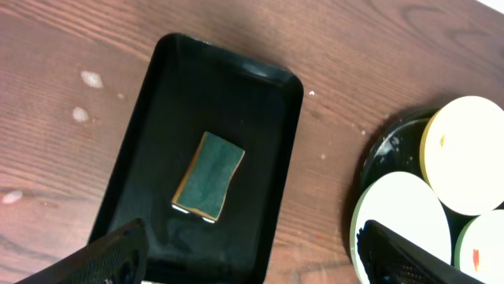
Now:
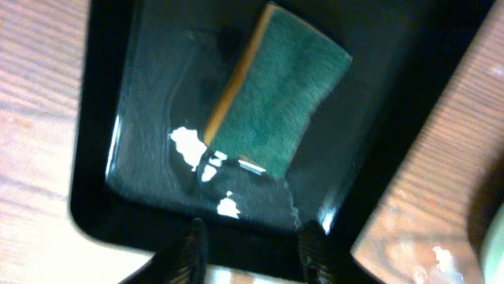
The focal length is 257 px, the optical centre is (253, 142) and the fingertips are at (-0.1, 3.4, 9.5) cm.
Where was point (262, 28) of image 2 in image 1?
[201, 142]
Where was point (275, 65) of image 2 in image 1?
[209, 158]
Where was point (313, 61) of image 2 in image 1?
[227, 154]
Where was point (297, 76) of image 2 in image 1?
[220, 162]
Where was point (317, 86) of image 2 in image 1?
[230, 165]
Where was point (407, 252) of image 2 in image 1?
[316, 280]
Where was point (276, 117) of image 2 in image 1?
[212, 183]
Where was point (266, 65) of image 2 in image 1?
[205, 158]
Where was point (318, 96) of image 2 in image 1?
[232, 170]
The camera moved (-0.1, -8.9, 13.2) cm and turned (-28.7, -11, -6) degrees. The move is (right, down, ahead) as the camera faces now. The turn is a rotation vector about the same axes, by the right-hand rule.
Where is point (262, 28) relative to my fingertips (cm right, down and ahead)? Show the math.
Match in image 1: (201, 142)
Lens distortion: small
Corrected for the turn = (201, 142) rotated by (28.7, 11, 6) degrees = (256, -1)
Parallax in y = -1 - 28 = -29 px
Pixels from centre = -1 - 142 = -143 px
Depth = (focal length * move down - pixels from centre * move ahead) / parallax = (257 * (-8.9) - (-143) * 13.2) / (-29) = (-2287.3 - (-1887.6)) / (-29) = -399.7 / (-29) = 13.8 cm
Right of the camera = (x - centre x) * depth / focal length = (262 - 253) * 13.8 / 257 = 0.5 cm
Down from the camera = (y - centre y) * depth / focal length = (28 - 142) * 13.8 / 257 = -6.1 cm
From the fingertips = (right, down, depth) - fingertips = (0.5, -6.1, 13.8) - (-0.1, 3.4, 9.5) = (0.6, -9.5, 4.3) cm
Would the fingertips close on that exact spot? no
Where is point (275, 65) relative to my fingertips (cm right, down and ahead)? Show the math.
Match in image 1: (209, 158)
Lens distortion: small
Corrected for the turn = (209, 158) rotated by (28.7, 11, 6) degrees = (264, 19)
Parallax in y = 19 - 65 = -46 px
Pixels from centre = 19 - 142 = -123 px
Depth = (focal length * move down - pixels from centre * move ahead) / parallax = (257 * (-8.9) - (-123) * 13.2) / (-46) = (-2287.3 - (-1623.6)) / (-46) = -663.7 / (-46) = 14.4 cm
Right of the camera = (x - centre x) * depth / focal length = (275 - 253) * 14.4 / 257 = 1.2 cm
Down from the camera = (y - centre y) * depth / focal length = (65 - 142) * 14.4 / 257 = -4.3 cm
From the fingertips = (right, down, depth) - fingertips = (1.2, -4.3, 14.4) - (-0.1, 3.4, 9.5) = (1.3, -7.7, 4.9) cm
Would the fingertips close on that exact spot? no
